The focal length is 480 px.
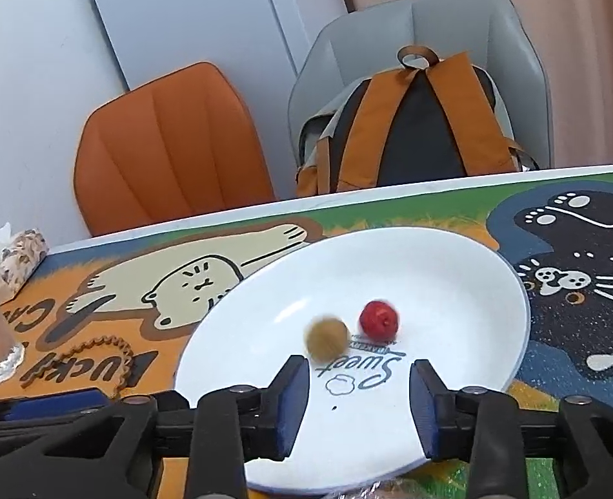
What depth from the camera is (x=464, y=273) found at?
287mm

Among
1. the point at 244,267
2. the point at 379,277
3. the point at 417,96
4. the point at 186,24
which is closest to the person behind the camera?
the point at 379,277

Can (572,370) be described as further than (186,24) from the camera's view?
No

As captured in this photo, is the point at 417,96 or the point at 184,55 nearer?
the point at 417,96

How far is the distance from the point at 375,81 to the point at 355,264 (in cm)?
52.3

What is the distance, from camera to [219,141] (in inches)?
42.86

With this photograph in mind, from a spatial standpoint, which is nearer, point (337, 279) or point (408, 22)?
point (337, 279)

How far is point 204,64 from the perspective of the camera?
3.560ft

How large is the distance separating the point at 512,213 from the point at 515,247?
0.050 meters

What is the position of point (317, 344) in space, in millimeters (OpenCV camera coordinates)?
(6, 57, 287)

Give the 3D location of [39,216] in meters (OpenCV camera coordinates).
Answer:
(-0.626, -0.075, 0.998)

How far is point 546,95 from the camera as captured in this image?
63.1 cm

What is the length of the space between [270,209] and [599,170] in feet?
1.161

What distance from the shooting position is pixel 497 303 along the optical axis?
9.91 inches

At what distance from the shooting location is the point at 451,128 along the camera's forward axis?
65.8 cm

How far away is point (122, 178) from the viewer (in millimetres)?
1133

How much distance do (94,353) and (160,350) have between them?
0.086m

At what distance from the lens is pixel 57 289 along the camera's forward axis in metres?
0.586

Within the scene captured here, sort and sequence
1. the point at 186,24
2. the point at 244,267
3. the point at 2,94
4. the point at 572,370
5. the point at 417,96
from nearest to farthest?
the point at 572,370
the point at 244,267
the point at 417,96
the point at 2,94
the point at 186,24

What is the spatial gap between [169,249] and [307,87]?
45.6 cm

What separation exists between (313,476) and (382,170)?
546 millimetres

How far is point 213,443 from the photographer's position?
0.076m

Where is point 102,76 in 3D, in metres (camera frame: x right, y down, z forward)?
(-0.570, -0.470, 1.186)
